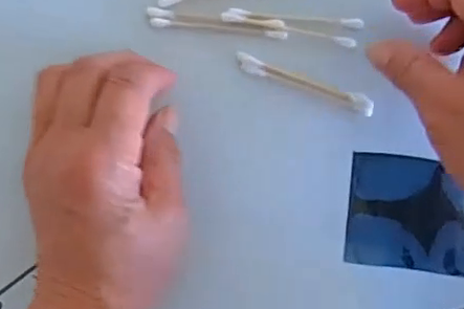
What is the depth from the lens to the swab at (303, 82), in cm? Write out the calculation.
Edges: (236, 59), (373, 109)
Physical span parallel to the image plane ≈ 7.7 cm
Apparent span = sqrt((373 - 236)^2 + (109 - 59)^2) = 146 px
Focal length ≈ 630 px
Distance from the camera = focal length * physical span / apparent span = 630 * 7.7 / 146 = 33.2 cm
